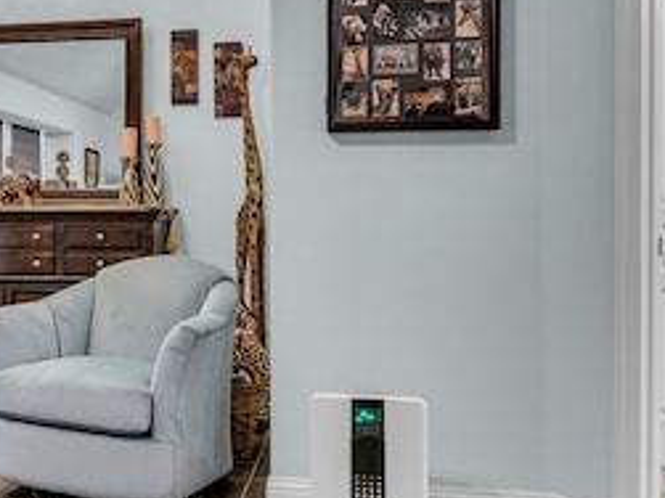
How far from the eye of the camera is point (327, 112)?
10.3 feet

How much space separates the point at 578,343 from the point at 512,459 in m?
0.45

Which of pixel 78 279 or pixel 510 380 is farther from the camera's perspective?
pixel 78 279

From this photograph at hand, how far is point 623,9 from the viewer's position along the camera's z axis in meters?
2.93

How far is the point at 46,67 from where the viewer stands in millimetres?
5009

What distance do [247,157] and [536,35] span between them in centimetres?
163

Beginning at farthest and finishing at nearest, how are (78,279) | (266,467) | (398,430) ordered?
(78,279), (266,467), (398,430)

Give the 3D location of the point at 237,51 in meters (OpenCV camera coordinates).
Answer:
(-0.52, -1.07, 4.93)

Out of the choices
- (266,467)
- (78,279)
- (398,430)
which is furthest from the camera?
(78,279)

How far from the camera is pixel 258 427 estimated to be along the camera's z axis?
4.24 metres

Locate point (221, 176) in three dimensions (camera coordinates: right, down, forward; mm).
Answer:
(-616, -400, 4989)

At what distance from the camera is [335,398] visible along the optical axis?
9.49 ft

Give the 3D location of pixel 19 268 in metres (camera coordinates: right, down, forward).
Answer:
(-1.64, 0.11, 4.66)

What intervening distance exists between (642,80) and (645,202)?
37 centimetres

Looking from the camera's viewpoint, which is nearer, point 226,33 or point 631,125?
point 631,125

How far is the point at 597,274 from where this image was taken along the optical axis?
9.98 feet

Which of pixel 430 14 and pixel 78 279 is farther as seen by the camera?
pixel 78 279

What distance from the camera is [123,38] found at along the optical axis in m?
4.95

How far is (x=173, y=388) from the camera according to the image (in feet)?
10.3

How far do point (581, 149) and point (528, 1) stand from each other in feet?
1.69

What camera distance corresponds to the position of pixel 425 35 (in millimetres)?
3080

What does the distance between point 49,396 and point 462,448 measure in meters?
1.43

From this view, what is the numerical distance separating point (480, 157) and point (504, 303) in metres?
0.48
